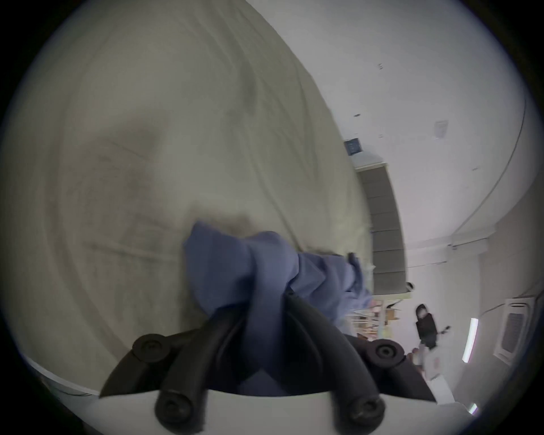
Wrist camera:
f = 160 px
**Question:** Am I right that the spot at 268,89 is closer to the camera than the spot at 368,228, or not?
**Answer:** Yes

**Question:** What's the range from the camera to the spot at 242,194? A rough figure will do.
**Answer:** Around 0.13 m

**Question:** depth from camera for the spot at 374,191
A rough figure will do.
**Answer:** Around 1.21 m

